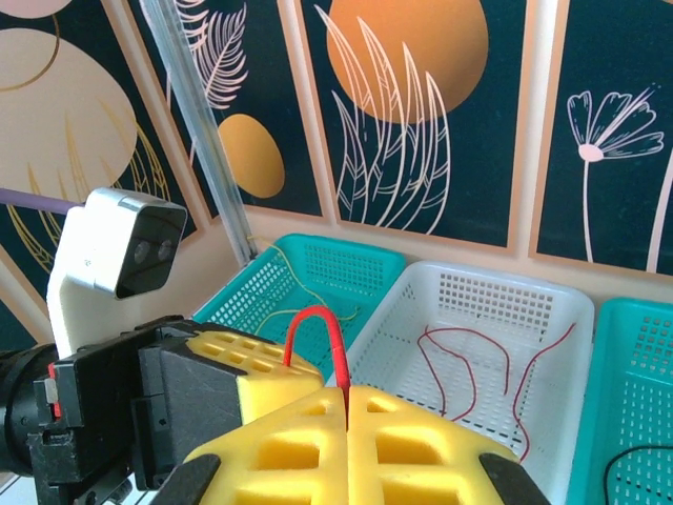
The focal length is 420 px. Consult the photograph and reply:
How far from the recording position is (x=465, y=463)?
2.37 inches

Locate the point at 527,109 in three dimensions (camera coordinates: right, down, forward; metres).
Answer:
(0.242, -0.186, 0.522)

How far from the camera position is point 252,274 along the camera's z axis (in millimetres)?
735

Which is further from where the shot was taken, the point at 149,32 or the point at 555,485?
the point at 149,32

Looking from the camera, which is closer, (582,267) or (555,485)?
(555,485)

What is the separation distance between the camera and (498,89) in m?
0.53

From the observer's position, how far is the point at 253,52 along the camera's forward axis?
68.6 centimetres

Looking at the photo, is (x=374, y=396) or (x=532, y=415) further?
(x=532, y=415)

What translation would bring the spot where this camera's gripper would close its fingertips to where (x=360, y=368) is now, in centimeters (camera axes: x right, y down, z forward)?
(3.0, 11.4, 45.7)

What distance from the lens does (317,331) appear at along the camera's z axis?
725mm

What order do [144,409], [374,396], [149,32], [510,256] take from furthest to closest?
[149,32], [510,256], [144,409], [374,396]

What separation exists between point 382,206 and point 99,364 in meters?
0.62

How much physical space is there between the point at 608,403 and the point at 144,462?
1.818 ft

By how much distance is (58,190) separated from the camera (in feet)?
2.12

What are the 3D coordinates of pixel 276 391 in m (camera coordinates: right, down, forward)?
(-0.024, 0.054, 0.166)

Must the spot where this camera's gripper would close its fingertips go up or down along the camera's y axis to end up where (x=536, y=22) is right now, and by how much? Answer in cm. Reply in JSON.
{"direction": "up", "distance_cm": 29.9}

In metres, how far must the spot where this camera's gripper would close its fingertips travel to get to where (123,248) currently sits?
0.12

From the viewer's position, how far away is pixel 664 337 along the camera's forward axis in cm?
52.3

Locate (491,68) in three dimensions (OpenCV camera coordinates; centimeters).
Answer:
(19.5, -23.5, 51.6)

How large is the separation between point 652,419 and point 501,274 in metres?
0.25

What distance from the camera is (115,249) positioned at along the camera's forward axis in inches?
6.38

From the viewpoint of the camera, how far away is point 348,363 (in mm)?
532

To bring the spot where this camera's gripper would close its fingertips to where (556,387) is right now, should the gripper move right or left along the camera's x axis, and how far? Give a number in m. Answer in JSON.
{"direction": "right", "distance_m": 0.274}

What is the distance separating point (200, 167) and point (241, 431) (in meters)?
0.86

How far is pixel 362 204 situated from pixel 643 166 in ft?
1.36

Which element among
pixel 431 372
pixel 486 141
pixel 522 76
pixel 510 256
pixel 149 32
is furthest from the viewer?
pixel 149 32

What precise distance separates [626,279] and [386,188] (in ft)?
1.24
